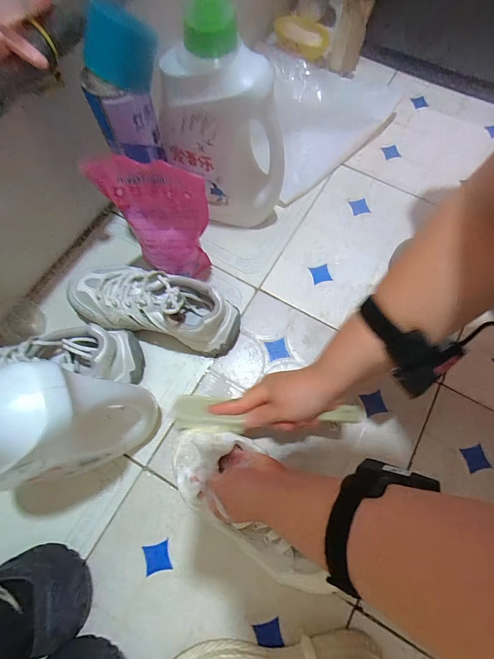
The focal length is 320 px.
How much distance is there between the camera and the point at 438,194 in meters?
0.57

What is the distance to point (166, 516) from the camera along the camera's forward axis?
1.317ft

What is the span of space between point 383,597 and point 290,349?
31.0 centimetres

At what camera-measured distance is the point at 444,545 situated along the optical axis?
0.610 feet

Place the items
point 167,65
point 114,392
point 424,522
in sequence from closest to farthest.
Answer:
point 424,522 → point 114,392 → point 167,65

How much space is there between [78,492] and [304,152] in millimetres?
635

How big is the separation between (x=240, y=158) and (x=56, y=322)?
0.37m

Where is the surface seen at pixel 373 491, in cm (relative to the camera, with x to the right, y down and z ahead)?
(9.9, 12.7, 25.0)

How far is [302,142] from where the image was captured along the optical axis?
0.56 meters

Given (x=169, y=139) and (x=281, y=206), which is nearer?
(x=169, y=139)

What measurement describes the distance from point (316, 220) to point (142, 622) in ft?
1.98

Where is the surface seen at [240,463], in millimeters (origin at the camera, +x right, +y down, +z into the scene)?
(-8, 155, 367)

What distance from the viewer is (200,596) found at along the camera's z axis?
0.37 metres

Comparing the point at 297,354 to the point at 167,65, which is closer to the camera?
the point at 167,65

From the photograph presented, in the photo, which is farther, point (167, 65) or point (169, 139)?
point (169, 139)

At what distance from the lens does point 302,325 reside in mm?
487

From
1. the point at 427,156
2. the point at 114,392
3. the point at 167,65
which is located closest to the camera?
the point at 114,392

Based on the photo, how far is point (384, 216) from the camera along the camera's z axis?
1.813 feet

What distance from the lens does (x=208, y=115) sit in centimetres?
36.6

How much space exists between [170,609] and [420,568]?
0.32 meters

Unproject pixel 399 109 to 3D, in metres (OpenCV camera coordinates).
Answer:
(0.307, -0.442, 0.640)

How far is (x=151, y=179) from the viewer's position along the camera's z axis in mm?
364

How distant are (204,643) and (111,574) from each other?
0.429 feet
